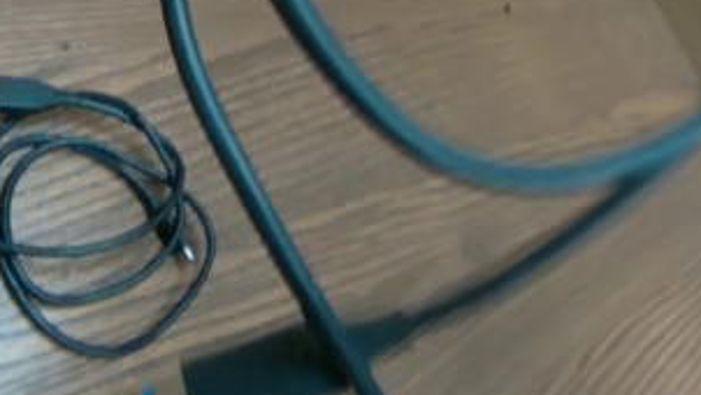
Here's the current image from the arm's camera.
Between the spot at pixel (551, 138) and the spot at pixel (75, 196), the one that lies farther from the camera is the spot at pixel (551, 138).
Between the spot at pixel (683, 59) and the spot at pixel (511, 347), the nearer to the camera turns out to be the spot at pixel (511, 347).
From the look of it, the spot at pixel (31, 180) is 35.4 cm from the camera.
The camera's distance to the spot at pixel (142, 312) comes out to 36.2 cm.
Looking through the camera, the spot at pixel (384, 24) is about 56.6 cm away.
